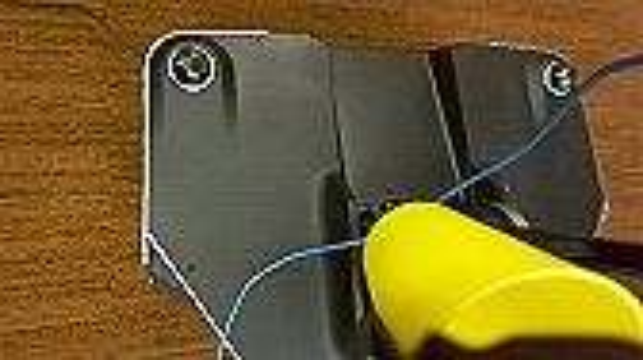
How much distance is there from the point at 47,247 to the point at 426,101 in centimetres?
65.7

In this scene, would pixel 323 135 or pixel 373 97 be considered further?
pixel 373 97

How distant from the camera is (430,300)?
5.87 inches

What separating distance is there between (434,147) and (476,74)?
12.8 centimetres

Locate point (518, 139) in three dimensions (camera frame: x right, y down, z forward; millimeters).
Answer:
(295, -61, 520)

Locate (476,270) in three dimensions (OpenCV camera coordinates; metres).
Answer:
(0.067, 0.039, 0.151)

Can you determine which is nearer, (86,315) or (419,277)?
(419,277)

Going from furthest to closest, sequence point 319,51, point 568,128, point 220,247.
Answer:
point 568,128 > point 319,51 > point 220,247

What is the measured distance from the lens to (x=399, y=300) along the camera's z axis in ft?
0.531

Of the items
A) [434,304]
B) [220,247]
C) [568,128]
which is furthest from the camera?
[568,128]

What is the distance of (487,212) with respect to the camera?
0.400 meters

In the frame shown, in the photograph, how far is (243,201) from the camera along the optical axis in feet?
1.316

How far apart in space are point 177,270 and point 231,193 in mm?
99

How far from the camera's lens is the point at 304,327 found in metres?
0.382

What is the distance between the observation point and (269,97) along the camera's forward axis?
436mm

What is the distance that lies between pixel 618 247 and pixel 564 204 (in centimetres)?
30.1

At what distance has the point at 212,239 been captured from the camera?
385 mm

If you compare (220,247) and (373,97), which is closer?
(220,247)

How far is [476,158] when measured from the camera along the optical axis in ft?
1.625

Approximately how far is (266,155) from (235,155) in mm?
36

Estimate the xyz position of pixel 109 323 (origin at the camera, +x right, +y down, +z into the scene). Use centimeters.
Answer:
(-35.9, 24.3, 58.6)

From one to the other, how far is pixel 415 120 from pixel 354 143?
10.8 cm

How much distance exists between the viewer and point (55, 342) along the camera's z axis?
0.594 m
